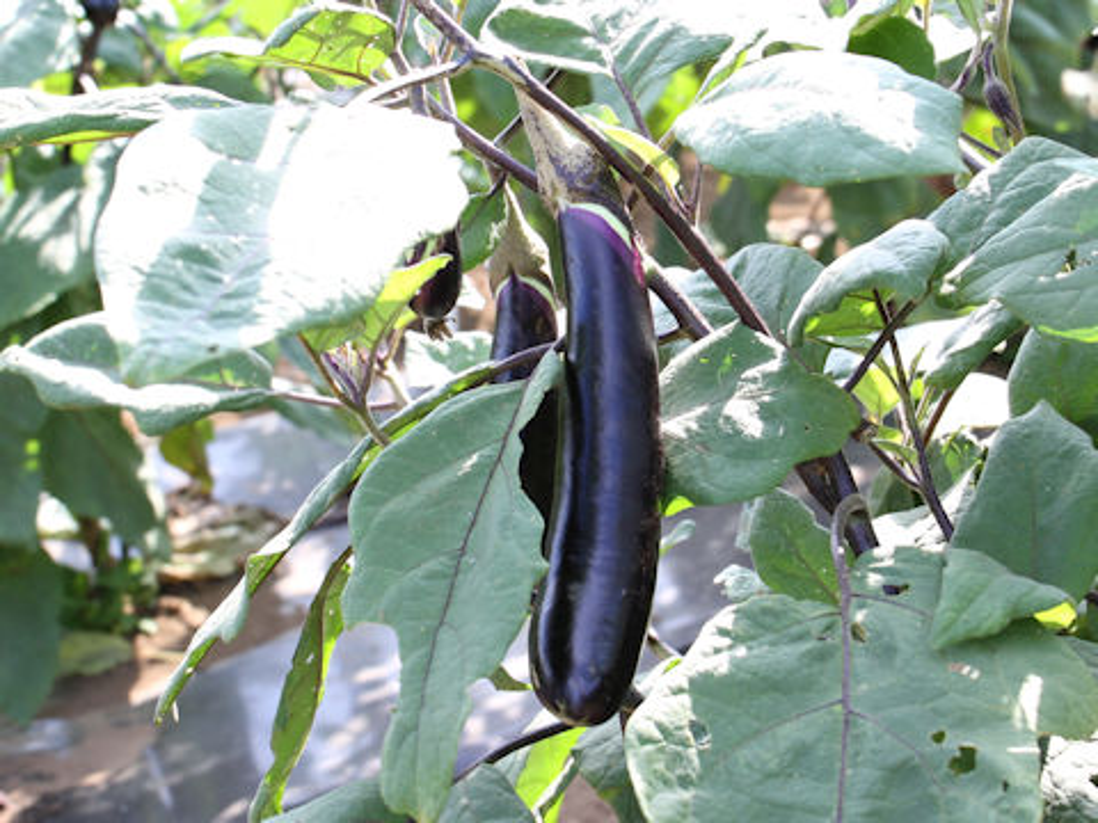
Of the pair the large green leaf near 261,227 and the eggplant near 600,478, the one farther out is the eggplant.
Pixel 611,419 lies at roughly 881 millimeters from the camera.
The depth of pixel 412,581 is 876 millimeters.
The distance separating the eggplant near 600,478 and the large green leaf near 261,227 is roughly 205 millimeters.
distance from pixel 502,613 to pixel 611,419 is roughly 102 millimeters
